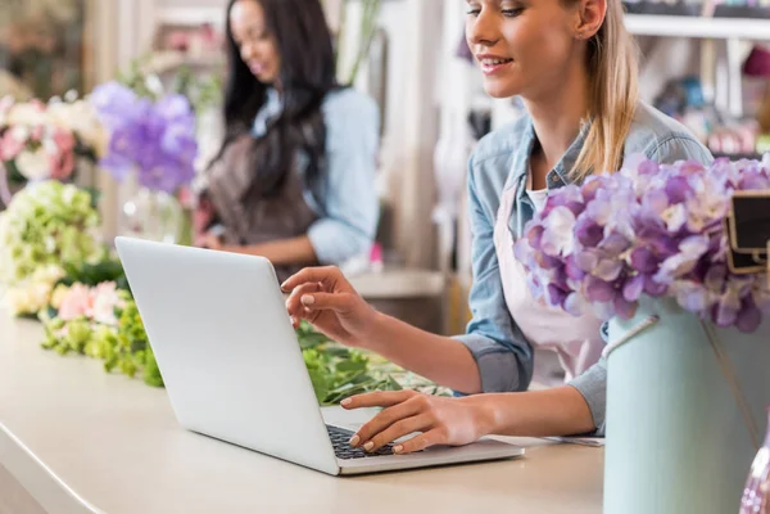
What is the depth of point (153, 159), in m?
2.846
